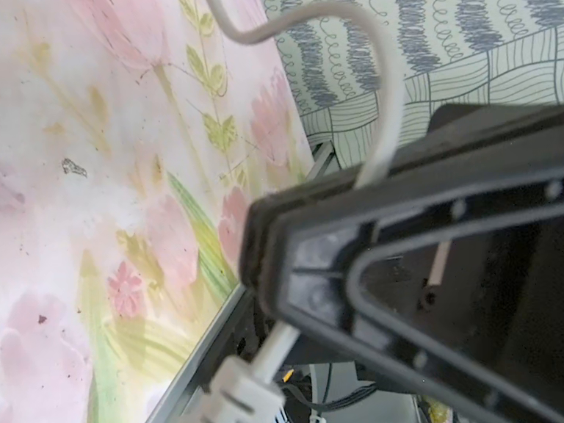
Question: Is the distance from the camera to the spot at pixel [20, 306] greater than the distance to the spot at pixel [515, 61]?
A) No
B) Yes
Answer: A

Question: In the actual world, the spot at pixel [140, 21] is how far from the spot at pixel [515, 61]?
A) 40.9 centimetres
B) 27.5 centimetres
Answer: A

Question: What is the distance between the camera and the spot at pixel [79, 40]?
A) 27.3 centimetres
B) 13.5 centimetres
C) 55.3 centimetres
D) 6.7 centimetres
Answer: A

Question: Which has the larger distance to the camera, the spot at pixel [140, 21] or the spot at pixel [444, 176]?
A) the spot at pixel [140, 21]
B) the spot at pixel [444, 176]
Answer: A

